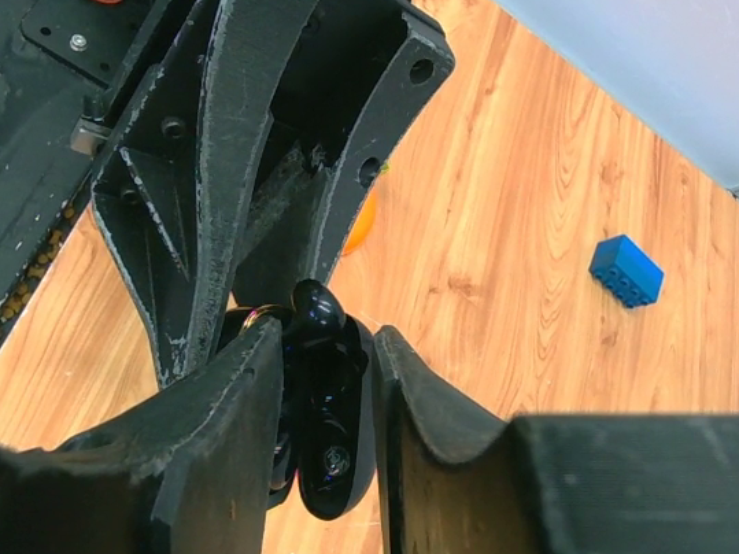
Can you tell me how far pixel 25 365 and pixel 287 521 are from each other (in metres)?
0.185

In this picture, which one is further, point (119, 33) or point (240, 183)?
point (119, 33)

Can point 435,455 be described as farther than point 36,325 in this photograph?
No

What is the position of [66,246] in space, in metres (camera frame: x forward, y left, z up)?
(0.348, 0.183, 0.019)

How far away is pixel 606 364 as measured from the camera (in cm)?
56.8

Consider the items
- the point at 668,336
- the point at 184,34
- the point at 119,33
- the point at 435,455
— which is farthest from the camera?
the point at 668,336

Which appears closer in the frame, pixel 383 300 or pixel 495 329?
pixel 383 300

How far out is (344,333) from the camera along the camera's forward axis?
14.8 centimetres

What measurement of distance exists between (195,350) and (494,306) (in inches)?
15.56

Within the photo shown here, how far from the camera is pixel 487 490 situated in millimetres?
45

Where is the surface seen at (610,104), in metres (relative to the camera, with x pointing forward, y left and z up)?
(0.676, -0.275, 0.197)

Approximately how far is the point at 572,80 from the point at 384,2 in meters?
0.560

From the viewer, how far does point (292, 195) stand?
7.15 inches

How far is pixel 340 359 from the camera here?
0.484 ft

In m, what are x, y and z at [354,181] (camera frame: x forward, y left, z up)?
(0.173, 0.005, 0.028)

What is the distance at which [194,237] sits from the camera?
0.514 feet

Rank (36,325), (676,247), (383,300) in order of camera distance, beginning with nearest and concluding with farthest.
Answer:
(36,325) < (383,300) < (676,247)

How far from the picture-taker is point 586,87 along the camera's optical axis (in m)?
0.662

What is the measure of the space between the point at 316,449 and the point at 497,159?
0.459 metres

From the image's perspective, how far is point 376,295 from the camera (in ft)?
1.490

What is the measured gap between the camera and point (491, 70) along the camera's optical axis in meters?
0.587

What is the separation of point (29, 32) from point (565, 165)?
488 millimetres

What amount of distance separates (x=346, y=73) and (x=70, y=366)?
258 mm
